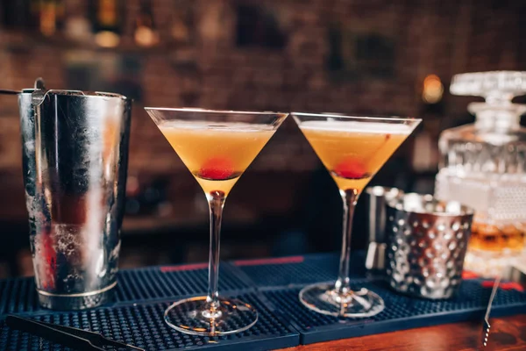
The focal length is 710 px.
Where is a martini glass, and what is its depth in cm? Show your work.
Pixel: (216, 179)
Edges: (209, 335), (216, 111)
Apparent span = √((216 − 209)² + (335 − 111)²) = 224 px
True span ≈ 17.3 cm
Distance from the camera = focal length × true span ÷ apparent span = 710 × 17.3 ÷ 224 = 54.8 cm
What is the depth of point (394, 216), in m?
0.623
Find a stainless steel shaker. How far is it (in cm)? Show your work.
Pixel: (74, 190)
Edges: (73, 90), (76, 308)
Apparent span = √((76 − 73)² + (308 − 90)²) = 218 px
True span ≈ 16.5 cm
Distance from the camera = focal length × true span ÷ apparent span = 710 × 16.5 ÷ 218 = 53.7 cm
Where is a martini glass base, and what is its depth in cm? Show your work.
Pixel: (209, 318)
Edges: (164, 316), (257, 317)
Apparent span = √((257 − 164)² + (317 − 316)²) = 93 px
True span ≈ 7.1 cm
Distance from the camera = focal length × true span ÷ apparent span = 710 × 7.1 ÷ 93 = 54.2 cm
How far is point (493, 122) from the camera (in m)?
0.770
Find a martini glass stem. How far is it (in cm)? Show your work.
Pixel: (214, 252)
Edges: (211, 317), (216, 190)
Apparent span = √((216 − 211)² + (317 − 190)²) = 127 px
True span ≈ 10.0 cm
Distance from the camera = focal length × true span ÷ apparent span = 710 × 10.0 ÷ 127 = 55.9 cm
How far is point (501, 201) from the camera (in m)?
0.757
